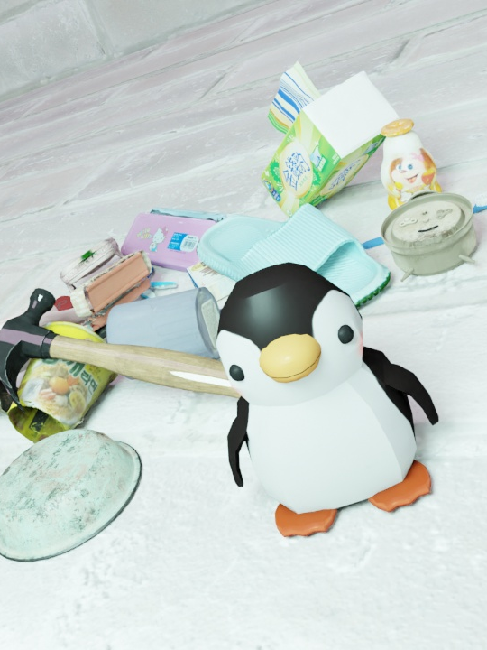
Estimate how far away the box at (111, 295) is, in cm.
101.1
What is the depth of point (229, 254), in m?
1.015
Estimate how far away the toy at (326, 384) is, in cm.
61.5
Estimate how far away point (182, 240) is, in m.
1.137
